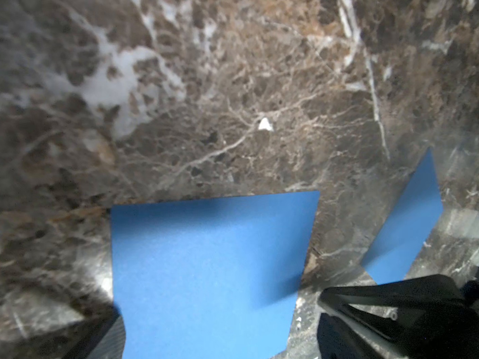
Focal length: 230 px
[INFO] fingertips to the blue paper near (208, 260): 3 cm
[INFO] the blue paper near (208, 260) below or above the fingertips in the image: above
